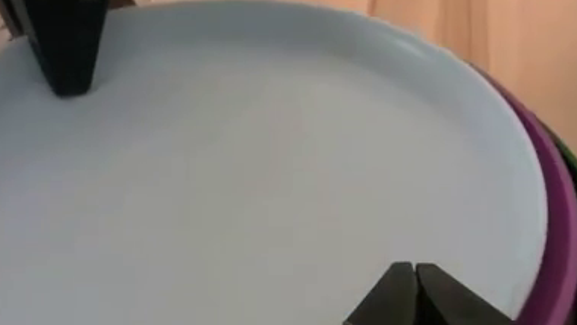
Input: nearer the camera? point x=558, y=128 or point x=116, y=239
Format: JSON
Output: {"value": "point x=116, y=239"}
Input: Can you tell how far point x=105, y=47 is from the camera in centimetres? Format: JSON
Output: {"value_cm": 20}
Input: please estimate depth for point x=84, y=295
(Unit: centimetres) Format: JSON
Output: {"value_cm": 15}
